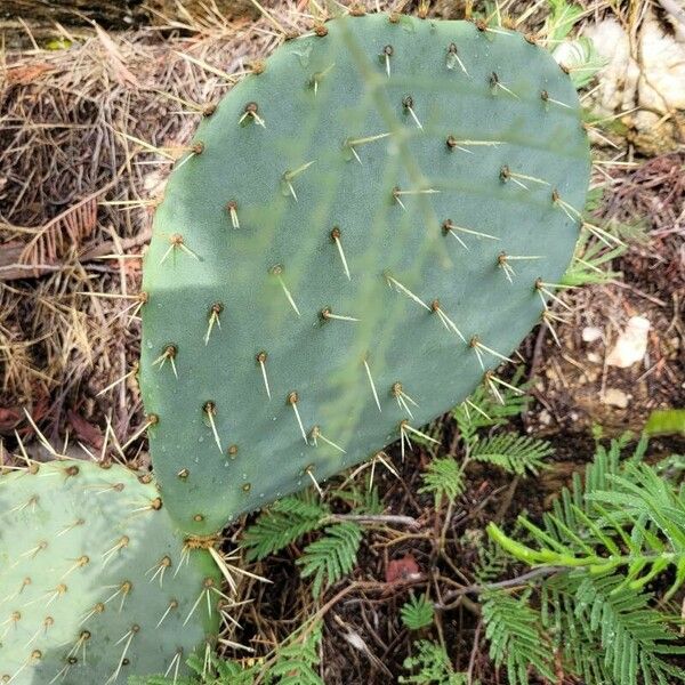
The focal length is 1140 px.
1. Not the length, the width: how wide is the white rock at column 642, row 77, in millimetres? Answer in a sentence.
The breadth of the white rock at column 642, row 77 is about 50 mm.
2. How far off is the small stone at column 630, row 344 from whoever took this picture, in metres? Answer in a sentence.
From the lens, the small stone at column 630, row 344 is about 0.60 m away.
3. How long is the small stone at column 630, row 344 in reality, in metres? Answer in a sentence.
The longest visible dimension of the small stone at column 630, row 344 is 0.03 m.
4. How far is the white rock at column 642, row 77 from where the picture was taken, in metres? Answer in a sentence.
In this image, the depth of the white rock at column 642, row 77 is roughly 0.61 m.
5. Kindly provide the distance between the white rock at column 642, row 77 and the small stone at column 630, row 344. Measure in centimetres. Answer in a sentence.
Measured point to point, the white rock at column 642, row 77 and the small stone at column 630, row 344 are 14 cm apart.
